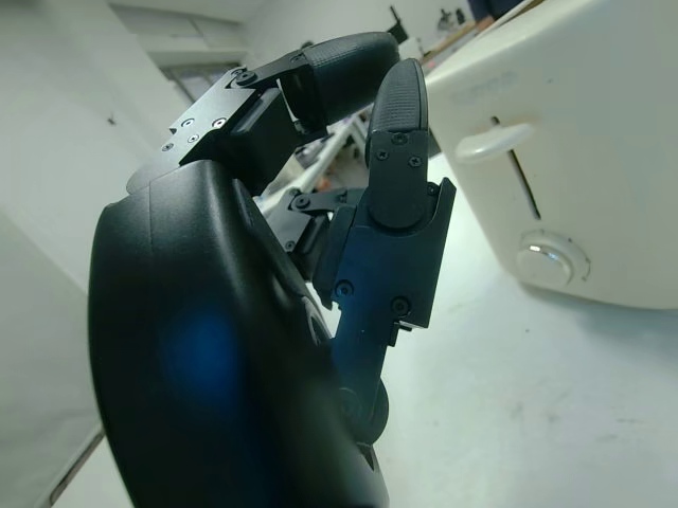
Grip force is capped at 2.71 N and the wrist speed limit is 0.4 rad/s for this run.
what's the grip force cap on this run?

2.71 N

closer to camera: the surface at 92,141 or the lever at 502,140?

The lever at 502,140.

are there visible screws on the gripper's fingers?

Yes, several small ones.

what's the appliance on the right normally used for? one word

Toasting

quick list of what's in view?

A black robotic hand, a cream toaster on a white tabletop, and a blurry cluttered room behind.

